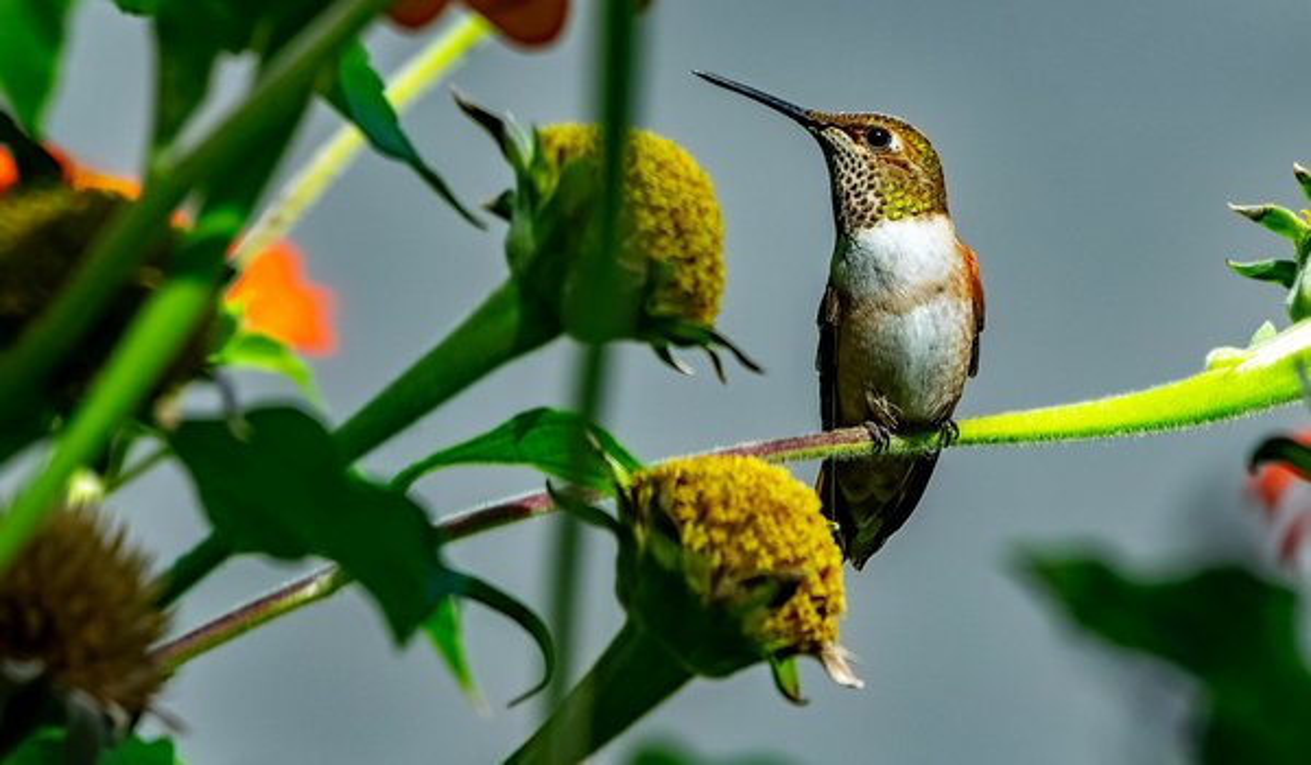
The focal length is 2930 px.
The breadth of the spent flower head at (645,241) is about 3 cm.
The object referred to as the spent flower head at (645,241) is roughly 6 cm long.
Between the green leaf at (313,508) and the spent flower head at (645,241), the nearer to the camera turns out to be the green leaf.
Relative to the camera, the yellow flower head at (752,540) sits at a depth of 45 cm.
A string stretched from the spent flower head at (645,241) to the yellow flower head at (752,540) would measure 5 cm.
